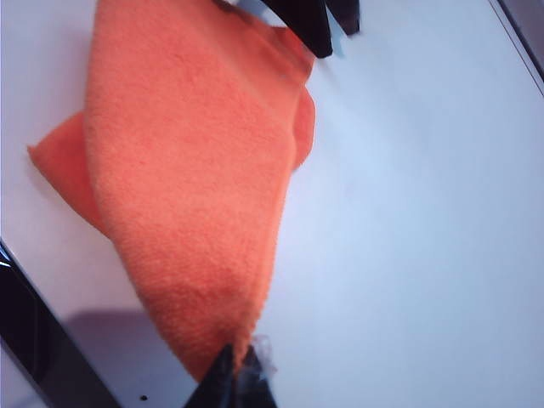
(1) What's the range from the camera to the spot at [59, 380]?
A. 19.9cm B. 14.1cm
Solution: A
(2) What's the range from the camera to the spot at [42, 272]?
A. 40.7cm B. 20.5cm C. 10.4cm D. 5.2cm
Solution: B
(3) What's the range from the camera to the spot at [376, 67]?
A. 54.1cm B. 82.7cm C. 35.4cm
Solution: C
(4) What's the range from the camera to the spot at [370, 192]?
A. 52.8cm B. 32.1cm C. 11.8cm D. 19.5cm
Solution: B
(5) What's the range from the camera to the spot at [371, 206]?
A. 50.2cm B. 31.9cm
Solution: B
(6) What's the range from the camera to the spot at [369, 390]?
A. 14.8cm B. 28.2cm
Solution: B
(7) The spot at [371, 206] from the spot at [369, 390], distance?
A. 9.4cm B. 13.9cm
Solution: B
